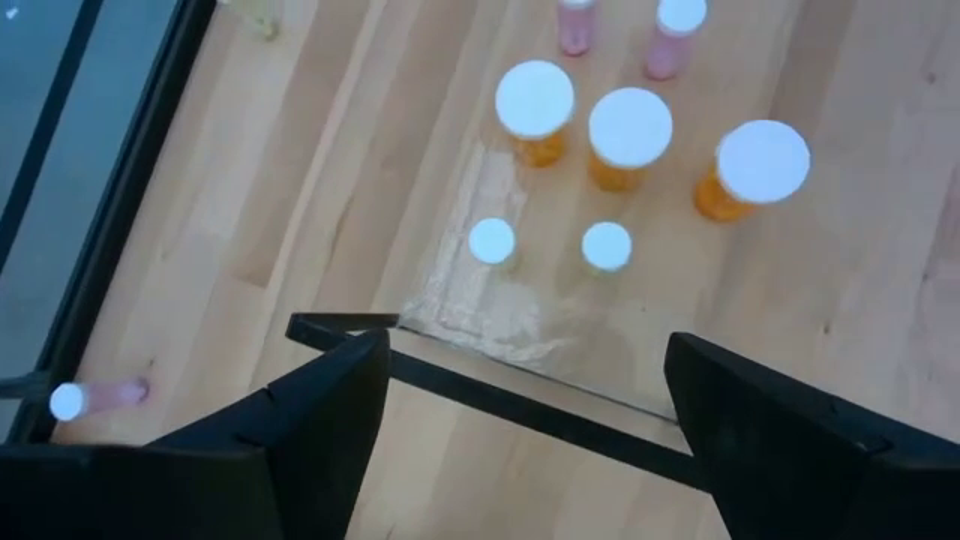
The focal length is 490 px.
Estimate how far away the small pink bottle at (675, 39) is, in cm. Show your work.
Physical size ≈ 2.2 cm
Opposite edges: (654, 34), (691, 43)
Apparent size = √((691 − 654)² + (43 − 34)²) = 38 px
Depth = focal length × physical size ÷ apparent size = 490 × 2.2 ÷ 38 = 28.4 cm
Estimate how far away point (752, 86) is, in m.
0.33
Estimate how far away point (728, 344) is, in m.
0.35
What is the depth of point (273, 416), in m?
0.07
